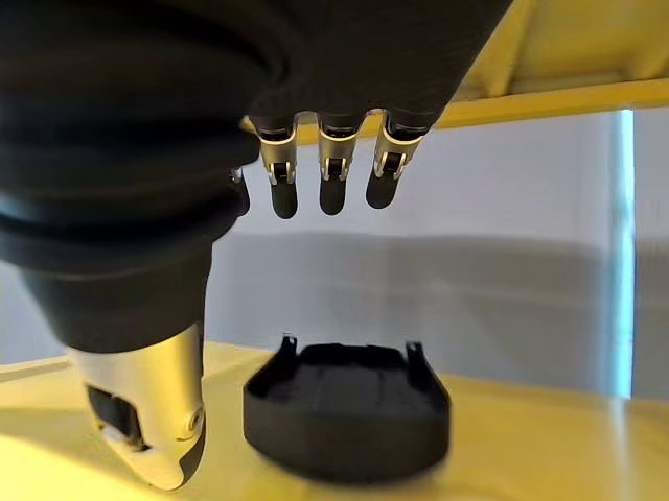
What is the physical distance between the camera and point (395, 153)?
6.52 inches

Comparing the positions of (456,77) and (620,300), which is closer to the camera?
(456,77)

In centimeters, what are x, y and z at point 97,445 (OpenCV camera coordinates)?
(-13.6, 11.0, 20.4)

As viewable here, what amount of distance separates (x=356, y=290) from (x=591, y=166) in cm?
47.2

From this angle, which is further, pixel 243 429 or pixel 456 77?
pixel 243 429

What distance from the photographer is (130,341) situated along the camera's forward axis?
6.4 centimetres

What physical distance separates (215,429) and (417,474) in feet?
0.365

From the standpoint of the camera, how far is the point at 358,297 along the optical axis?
705 mm

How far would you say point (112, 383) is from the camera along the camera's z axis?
2.82 inches

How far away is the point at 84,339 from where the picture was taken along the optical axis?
6.3 cm

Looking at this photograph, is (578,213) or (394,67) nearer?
(394,67)

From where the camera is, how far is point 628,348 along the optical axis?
57.8 centimetres

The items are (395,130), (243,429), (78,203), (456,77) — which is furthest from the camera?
(243,429)

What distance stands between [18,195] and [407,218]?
663 mm

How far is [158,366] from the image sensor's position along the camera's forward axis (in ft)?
0.238

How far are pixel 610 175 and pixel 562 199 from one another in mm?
82

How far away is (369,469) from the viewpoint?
15.6 centimetres

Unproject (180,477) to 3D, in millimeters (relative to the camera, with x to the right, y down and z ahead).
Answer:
(-40, 61, 95)

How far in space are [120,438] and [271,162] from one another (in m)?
0.130

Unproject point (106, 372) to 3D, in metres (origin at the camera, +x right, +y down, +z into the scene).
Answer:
(-0.045, 0.022, 0.070)

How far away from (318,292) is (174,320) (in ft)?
2.183

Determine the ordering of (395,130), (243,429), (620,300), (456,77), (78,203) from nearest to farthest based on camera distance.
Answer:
(78,203)
(456,77)
(395,130)
(243,429)
(620,300)

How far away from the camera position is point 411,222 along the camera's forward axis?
2.172ft
